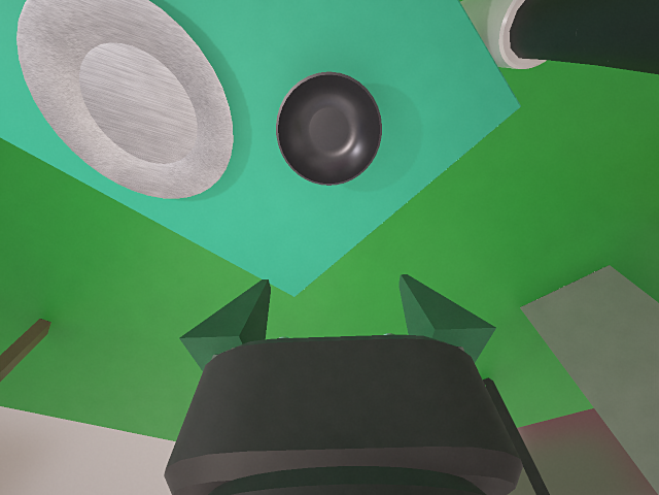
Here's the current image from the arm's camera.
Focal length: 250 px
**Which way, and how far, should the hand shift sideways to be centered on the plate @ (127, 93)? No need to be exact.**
left 11 inches

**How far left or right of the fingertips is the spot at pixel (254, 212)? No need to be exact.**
left 6 inches

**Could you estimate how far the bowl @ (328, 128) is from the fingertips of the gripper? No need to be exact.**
12 inches

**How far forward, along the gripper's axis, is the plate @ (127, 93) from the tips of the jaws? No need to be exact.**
13 inches

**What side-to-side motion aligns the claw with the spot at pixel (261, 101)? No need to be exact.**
left 4 inches

